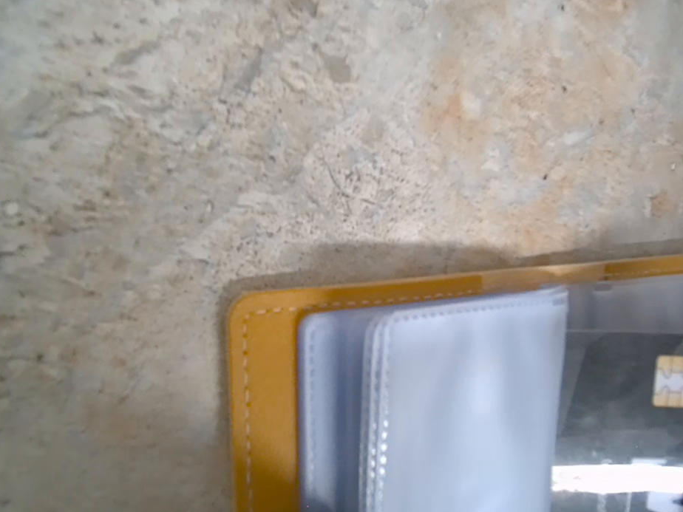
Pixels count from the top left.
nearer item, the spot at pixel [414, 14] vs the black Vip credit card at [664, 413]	the spot at pixel [414, 14]
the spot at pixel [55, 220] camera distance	7.0 cm
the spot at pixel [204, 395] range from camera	8.3 cm
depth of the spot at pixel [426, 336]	9.6 cm
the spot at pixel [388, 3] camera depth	9.6 cm
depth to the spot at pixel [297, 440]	9.1 cm
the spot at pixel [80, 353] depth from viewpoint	7.3 cm
